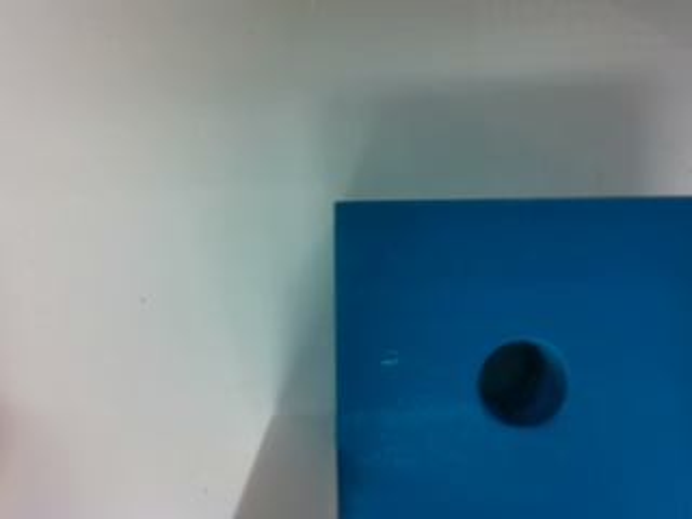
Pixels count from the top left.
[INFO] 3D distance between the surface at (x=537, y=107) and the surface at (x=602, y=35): 2 cm
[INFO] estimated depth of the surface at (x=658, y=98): 16 cm
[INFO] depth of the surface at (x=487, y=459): 12 cm
